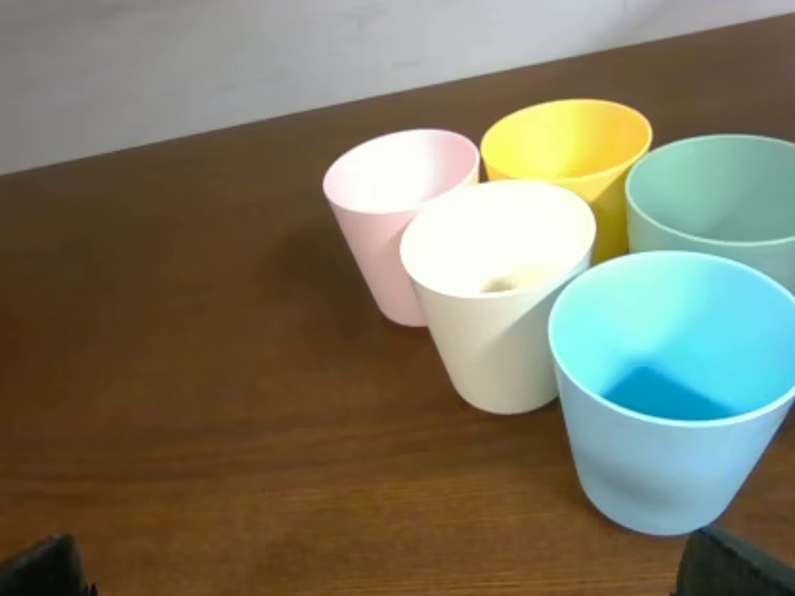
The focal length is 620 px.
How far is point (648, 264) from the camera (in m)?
0.219
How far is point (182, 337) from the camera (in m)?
0.385
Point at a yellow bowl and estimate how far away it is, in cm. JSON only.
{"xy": [572, 144], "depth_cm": 32.1}
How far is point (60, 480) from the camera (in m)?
0.320
